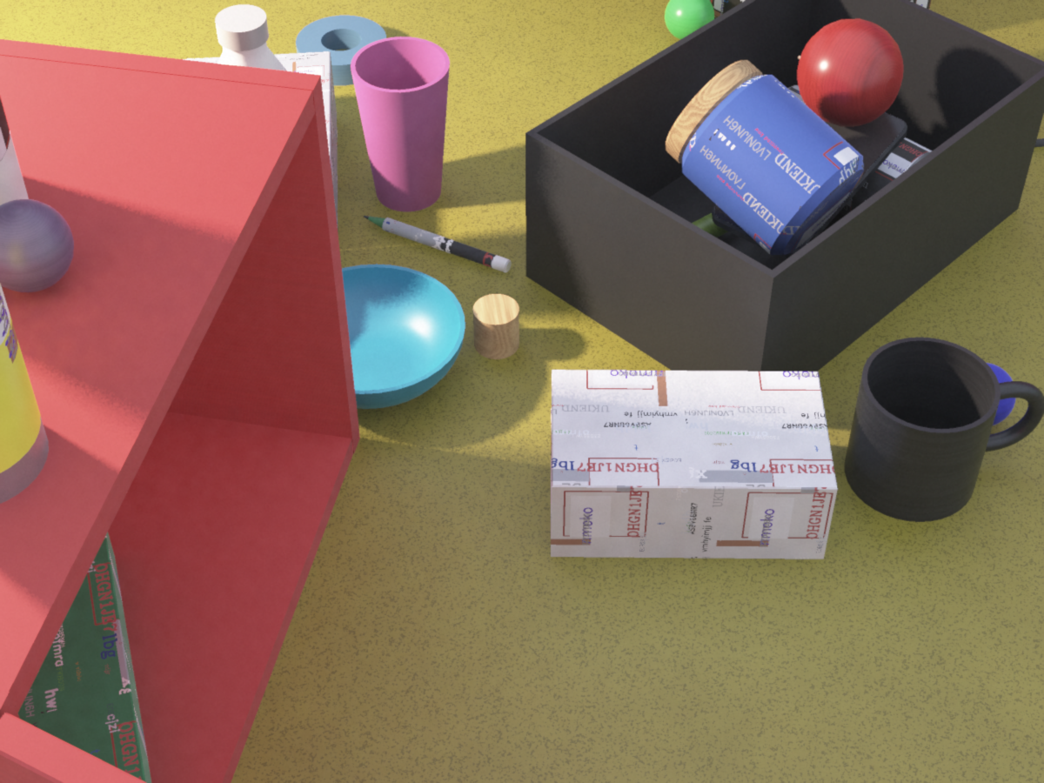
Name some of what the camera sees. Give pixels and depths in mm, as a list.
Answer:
- cylinder (496,326): 1039 mm
- cup (404,117): 1101 mm

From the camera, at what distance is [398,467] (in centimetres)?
99.2

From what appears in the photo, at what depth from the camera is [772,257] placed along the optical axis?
3.696 ft

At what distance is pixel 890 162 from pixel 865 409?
0.24m

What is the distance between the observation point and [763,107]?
997mm

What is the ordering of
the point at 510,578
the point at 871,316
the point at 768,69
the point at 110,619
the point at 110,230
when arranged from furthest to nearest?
the point at 768,69, the point at 871,316, the point at 510,578, the point at 110,619, the point at 110,230

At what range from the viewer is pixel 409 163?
113.3 centimetres

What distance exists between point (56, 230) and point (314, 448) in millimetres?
323

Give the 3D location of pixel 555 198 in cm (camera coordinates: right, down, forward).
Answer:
(2.2, -12.4, 104.6)

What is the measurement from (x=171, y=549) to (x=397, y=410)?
0.17 metres

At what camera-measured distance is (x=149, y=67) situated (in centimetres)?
82.7

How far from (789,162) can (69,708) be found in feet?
1.70

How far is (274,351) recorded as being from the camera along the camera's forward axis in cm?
95.0

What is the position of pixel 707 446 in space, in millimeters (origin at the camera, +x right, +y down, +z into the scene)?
(105, 31, 919)

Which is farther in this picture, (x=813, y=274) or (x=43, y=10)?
(x=43, y=10)

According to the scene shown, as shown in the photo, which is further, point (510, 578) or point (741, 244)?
point (741, 244)

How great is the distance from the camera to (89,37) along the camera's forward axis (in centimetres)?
133.0

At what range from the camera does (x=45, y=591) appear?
1.935 ft
